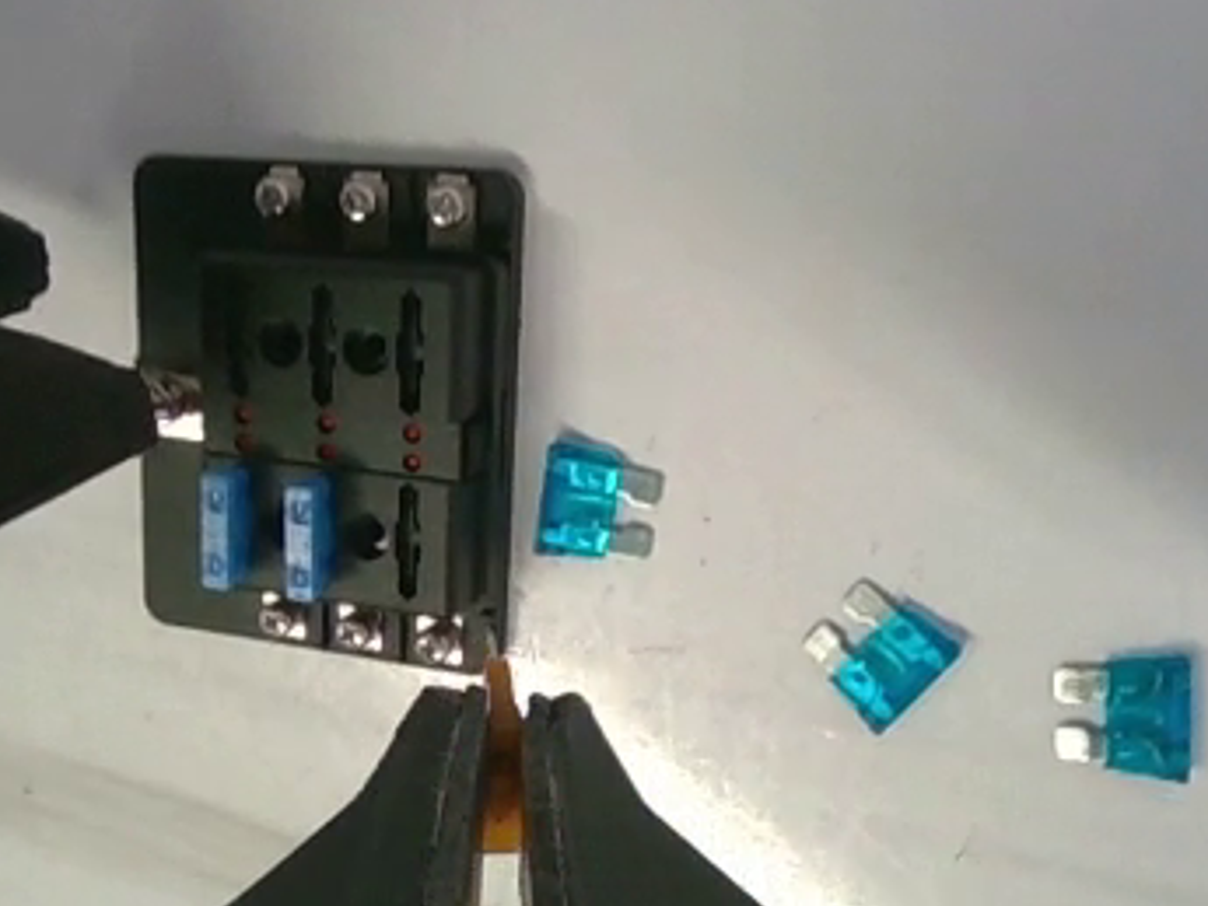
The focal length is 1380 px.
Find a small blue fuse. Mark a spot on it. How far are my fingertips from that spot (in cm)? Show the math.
Where the fingertips would meet: pixel (475, 718), depth ~ 14.9 cm
Small blue fuse: pixel (905, 648), depth ~ 21.2 cm
Forward = object depth - fingertip depth = 21.2 - 14.9 = 6.3 cm
Right of the fingertips ~ 6.4 cm
Down from the fingertips ~ -0.3 cm
Total distance = sqrt(forward**2 + right**2 + down**2) = sqrt(6.3**2 + 6.4**2 + (-0.3)**2) = 9.0 cm
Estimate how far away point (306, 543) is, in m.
0.213
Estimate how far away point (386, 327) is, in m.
0.207
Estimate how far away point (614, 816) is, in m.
0.104
